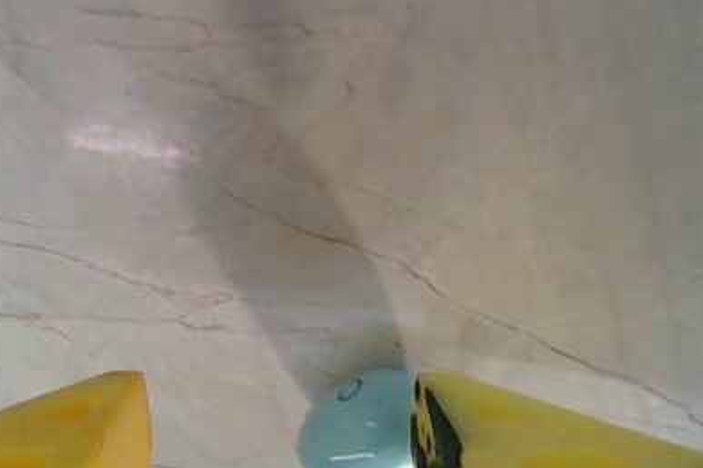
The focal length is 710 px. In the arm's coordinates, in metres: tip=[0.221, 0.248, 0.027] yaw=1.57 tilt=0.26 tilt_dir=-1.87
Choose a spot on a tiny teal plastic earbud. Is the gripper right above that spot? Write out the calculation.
Tiny teal plastic earbud: at (362, 447)
Spot straight below the gripper: (306, 330)
Gap right in the image ≈ 0.011 m
Gap up in the image ≈ -0.011 m
Image right, in the arm's axes = (cos(yaw), sin(yaw)) = (cos(1.57), sin(1.57)) = (0.001, 1.000)
Image up, in the arm's axes = (-sin(yaw), cos(yaw)) = (-1.000, 0.001)
Move = gap right × image right + gap up × image up = 0.011 × (0.001, 1.000) + (-0.011) × (-1.000, 0.001) = (0.011, 0.011) m
Goal = tip + move = (0.221, 0.248) + (0.011, 0.011) = (0.232, 0.259) m
Distance to move = √(0.011² + 0.011²) = 0.016 m
Lined up (within 0.02 m)? 0.016 < 0.02, so yes
